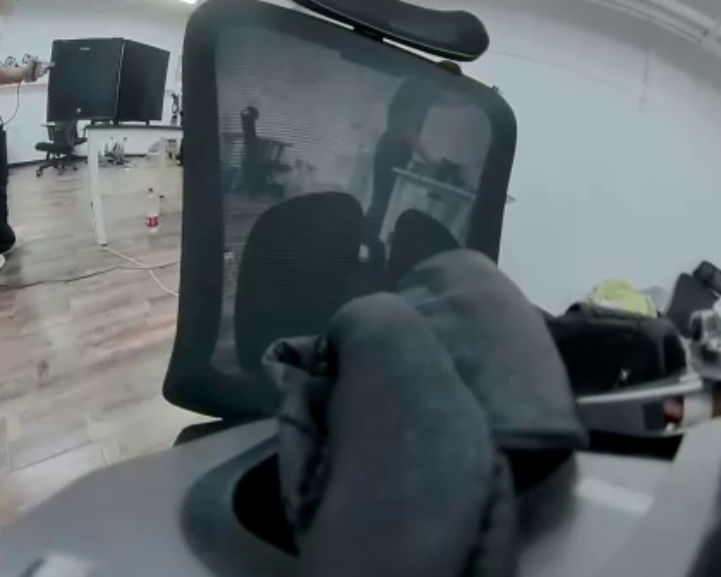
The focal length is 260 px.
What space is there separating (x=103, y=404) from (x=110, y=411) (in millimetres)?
37

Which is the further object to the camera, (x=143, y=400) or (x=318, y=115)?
(x=143, y=400)

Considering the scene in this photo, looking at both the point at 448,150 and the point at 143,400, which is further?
the point at 143,400

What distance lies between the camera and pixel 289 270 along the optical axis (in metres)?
0.274

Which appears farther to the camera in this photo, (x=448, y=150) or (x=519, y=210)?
(x=519, y=210)

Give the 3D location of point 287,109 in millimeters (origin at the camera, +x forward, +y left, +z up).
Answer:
(253, 80, 208)

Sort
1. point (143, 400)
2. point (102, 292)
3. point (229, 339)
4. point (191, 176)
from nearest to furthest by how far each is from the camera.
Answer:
point (191, 176)
point (229, 339)
point (143, 400)
point (102, 292)

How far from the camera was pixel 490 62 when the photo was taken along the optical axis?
183.7 cm

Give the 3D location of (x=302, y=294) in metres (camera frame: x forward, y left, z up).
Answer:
(0.285, 0.064, -0.007)

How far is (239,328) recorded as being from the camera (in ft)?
0.857

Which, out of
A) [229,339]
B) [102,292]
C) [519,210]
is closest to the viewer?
[229,339]

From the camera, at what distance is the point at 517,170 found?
2051 mm

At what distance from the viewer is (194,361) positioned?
0.815ft

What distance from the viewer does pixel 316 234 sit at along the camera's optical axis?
282mm

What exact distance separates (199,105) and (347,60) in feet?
0.666

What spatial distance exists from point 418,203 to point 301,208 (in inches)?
6.26

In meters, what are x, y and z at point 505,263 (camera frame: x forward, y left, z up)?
(2.321, -1.380, 0.228)

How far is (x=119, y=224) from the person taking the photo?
1.459 meters

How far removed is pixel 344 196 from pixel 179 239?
69.31 inches

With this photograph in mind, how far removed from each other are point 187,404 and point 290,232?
256 millimetres

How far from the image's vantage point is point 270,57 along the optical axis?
23.5 cm

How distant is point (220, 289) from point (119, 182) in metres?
3.786

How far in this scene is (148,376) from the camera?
2.207 feet
